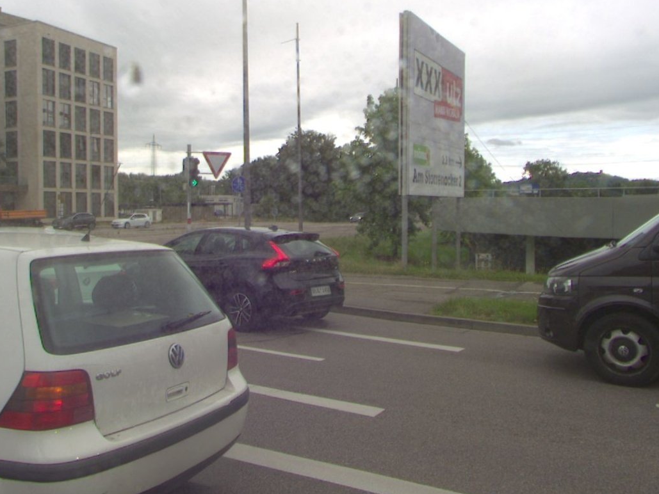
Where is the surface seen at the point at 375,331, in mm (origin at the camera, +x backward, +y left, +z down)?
(-9266, -627, 1159)

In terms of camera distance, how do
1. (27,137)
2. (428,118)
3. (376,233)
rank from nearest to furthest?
(428,118), (376,233), (27,137)

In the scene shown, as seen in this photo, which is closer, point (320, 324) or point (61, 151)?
point (320, 324)

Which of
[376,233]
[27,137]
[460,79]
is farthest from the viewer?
[27,137]

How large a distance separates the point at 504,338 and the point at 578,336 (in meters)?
2.26

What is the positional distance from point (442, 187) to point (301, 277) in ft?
32.4

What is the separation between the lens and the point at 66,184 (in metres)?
73.8

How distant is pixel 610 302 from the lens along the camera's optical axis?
6521 millimetres

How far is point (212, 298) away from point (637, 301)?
15.0 feet

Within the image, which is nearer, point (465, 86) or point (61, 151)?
point (465, 86)

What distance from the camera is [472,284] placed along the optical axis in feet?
44.0

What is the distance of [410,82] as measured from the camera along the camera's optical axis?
50.1ft

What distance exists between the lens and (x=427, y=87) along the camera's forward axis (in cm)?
1631

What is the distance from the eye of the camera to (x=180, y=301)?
3562mm

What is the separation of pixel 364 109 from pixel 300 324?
2478 cm

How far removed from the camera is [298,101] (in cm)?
3415

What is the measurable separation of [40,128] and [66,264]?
75.4m

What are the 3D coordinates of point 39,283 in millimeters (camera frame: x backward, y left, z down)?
(-2575, 1247, 152)

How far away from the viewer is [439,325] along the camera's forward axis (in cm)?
978

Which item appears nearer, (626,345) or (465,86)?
(626,345)

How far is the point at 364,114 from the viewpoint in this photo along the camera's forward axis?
108ft

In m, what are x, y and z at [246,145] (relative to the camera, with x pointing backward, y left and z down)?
(-19.26, 2.59, -3.02)

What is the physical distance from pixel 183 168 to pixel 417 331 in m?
10.3
